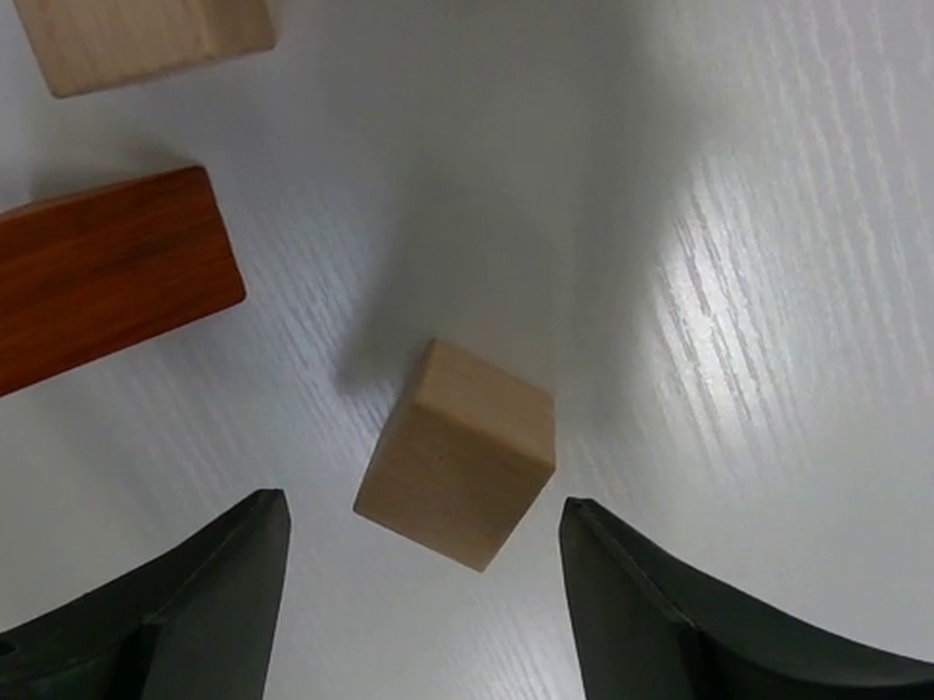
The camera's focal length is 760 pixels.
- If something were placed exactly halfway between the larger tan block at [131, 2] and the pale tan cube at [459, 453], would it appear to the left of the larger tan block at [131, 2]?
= no
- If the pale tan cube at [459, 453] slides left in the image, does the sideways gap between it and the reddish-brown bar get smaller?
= yes
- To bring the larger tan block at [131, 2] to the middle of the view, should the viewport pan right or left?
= left
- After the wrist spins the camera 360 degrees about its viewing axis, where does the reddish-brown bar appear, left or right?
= left
